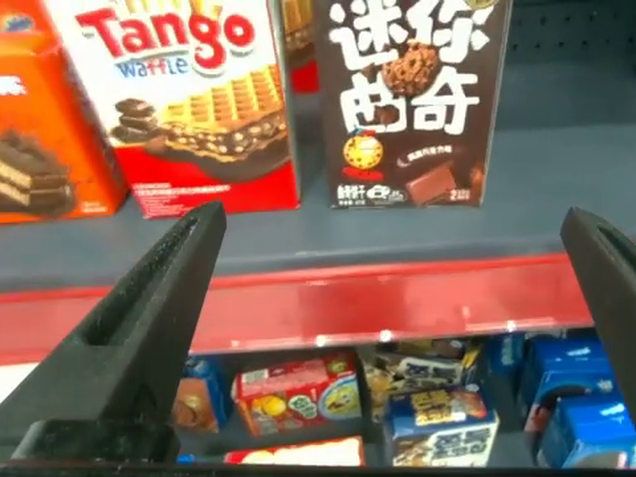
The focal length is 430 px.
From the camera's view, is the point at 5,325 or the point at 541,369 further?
the point at 541,369

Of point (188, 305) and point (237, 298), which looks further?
point (237, 298)

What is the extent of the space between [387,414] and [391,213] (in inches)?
10.28

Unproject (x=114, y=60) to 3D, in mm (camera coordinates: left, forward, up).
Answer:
(92, 206, 81)

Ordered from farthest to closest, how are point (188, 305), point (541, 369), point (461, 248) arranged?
point (541, 369) → point (461, 248) → point (188, 305)

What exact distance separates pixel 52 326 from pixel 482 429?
14.35 inches

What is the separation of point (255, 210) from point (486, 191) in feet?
0.449

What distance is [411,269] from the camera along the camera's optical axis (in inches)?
8.26

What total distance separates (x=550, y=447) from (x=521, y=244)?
0.370 m

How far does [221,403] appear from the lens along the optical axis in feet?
1.849

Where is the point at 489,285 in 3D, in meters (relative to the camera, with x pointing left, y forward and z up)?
(-0.087, 0.211, -0.024)

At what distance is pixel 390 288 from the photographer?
21.2 cm

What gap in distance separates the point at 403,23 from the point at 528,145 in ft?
0.498

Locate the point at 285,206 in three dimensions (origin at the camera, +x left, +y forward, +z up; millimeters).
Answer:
(18, 250, 18)

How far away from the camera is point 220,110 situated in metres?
0.214

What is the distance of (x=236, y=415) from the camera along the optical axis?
0.580 m

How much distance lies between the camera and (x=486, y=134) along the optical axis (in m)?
0.216

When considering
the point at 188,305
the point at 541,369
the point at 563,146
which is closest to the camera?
the point at 188,305

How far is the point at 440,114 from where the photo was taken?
0.695 feet

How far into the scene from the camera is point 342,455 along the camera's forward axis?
468 millimetres

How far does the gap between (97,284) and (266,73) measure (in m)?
0.137

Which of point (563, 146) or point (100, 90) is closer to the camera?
point (100, 90)

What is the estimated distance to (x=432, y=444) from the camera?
1.341 feet
